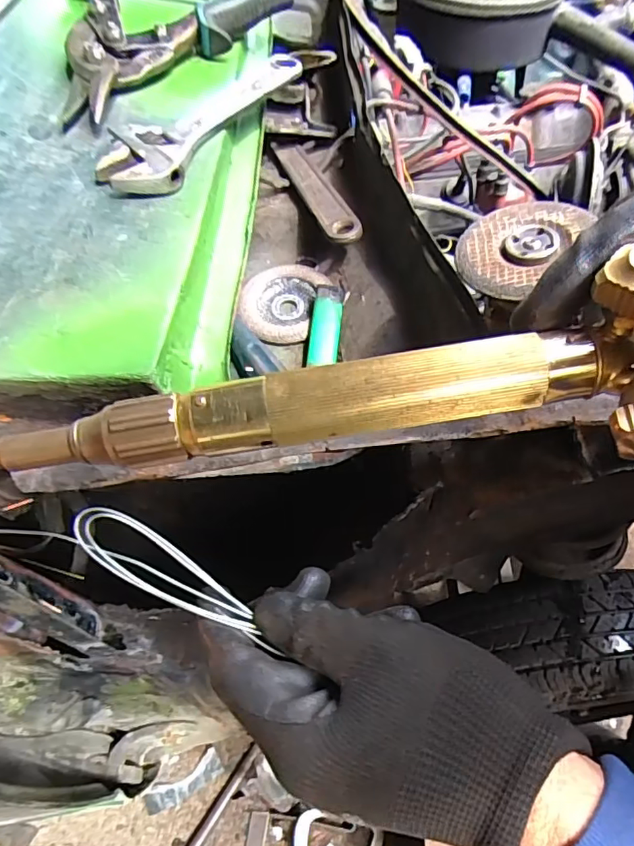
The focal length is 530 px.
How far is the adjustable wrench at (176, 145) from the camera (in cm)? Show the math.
Edges: (94, 170), (300, 76)
Physical size across the view ≈ 14.0 cm
Size in the image = √((300 - 94)² + (170 - 76)²) = 226 px
Depth = focal length · physical size / size in the image = 530 · 14.0 / 226 = 32.8 cm
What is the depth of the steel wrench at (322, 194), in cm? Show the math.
Edges: (283, 145), (353, 243)
Physical size across the view ≈ 10.7 cm
Size in the image = √((353 - 283)² + (243 - 145)²) = 120 px
Depth = focal length · physical size / size in the image = 530 · 10.7 / 120 = 47.3 cm
